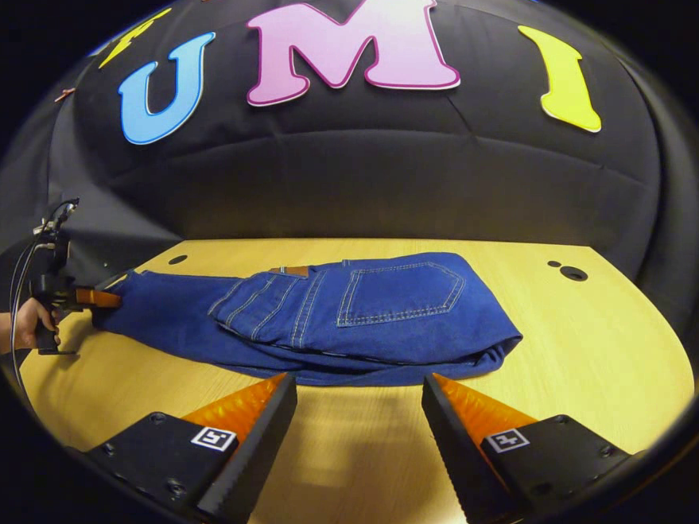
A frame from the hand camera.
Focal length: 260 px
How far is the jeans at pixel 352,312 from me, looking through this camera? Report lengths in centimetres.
25 cm.
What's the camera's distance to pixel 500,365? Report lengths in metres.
0.19 m.
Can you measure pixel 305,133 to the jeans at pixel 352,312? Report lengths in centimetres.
35 cm.
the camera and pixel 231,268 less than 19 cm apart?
No.
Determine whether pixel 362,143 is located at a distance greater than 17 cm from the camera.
Yes.
